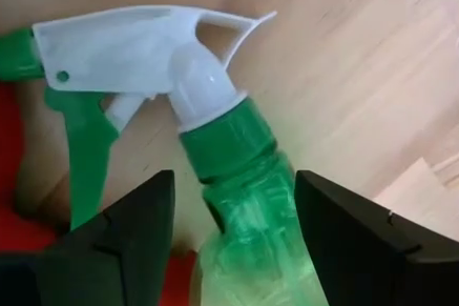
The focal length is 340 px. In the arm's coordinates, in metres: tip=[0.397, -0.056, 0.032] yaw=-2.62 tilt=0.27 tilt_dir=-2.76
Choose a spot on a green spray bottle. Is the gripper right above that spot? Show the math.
Green spray bottle: at (251, 216)
Where the gripper would land: (237, 188)
Offset right in the picture ≈ 0.003 m
Offset up in the picture ≈ -0.007 m
Picture right, in the arm's axes = (cos(yaw), sin(yaw)) = (cos(-2.62), sin(-2.62)) = (-0.867, -0.498)
Picture up, in the arm's axes = (-sin(yaw), cos(yaw)) = (0.498, -0.867)
Move = offset right × picture right + offset up × picture up = 0.003 × (-0.867, -0.498) + (-0.007) × (0.498, -0.867) = (-0.006, 0.005) m
New position = tip + move = (0.397, -0.056) + (-0.006, 0.005) = (0.391, -0.051) m
Length of the move = √((-0.006)² + 0.005²) = 0.008 m
Lined up (within 0.02 m)? 0.008 < 0.02, so yes
